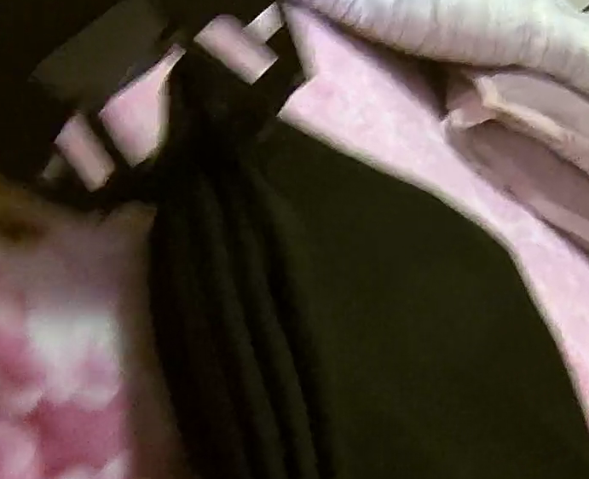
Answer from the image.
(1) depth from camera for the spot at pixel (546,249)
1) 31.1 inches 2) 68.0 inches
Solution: 1
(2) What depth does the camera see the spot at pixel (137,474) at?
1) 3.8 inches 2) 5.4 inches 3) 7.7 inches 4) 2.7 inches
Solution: 3
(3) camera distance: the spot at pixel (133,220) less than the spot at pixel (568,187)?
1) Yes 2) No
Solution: 1
